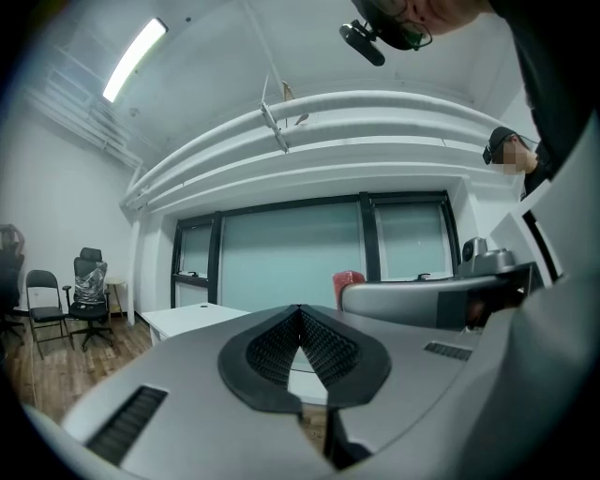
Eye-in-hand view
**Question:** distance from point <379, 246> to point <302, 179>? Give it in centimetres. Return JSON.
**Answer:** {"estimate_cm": 88.5}

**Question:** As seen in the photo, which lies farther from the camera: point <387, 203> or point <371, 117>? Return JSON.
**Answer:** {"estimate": "point <387, 203>"}

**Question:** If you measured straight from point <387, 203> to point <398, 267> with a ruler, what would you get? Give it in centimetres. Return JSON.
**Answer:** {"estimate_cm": 59.1}

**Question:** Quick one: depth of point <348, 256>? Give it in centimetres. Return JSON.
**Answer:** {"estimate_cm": 124.5}

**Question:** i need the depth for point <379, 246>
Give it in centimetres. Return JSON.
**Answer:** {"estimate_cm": 116.9}

